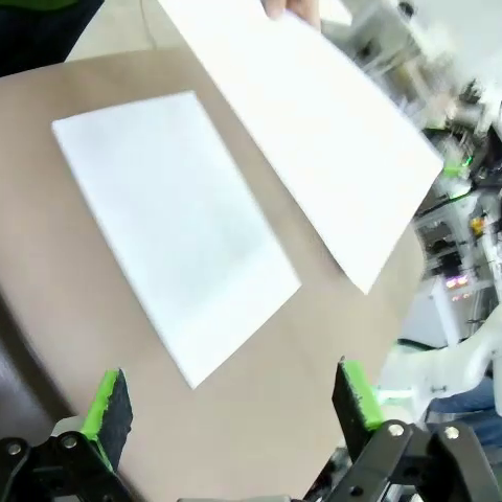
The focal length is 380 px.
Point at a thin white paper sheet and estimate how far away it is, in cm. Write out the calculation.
Pixel: (198, 251)
Edges: (117, 106), (246, 339)
Apparent size = √((246 − 117)² + (339 − 106)²) = 266 px
True size ≈ 30.1 cm
Distance = focal length × true size ÷ apparent size = 380 × 30.1 ÷ 266 = 43.0 cm
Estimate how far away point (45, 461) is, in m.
0.089
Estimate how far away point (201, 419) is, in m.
0.355
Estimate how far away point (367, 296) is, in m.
0.612
